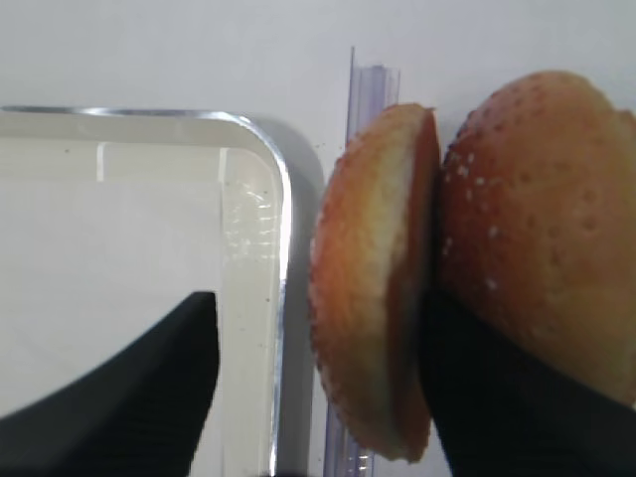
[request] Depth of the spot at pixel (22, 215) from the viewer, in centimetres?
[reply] Roughly 21.8 centimetres from the viewpoint.
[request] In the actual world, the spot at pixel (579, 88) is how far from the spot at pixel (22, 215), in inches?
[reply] Around 8.7 inches, point to point.
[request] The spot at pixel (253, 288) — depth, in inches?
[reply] Roughly 7.9 inches from the viewpoint.
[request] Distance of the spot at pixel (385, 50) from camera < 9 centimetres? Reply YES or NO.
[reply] NO
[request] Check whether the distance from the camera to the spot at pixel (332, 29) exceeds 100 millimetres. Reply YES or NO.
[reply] YES
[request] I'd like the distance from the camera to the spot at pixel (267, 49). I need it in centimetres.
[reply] I'd say 19.7 centimetres.
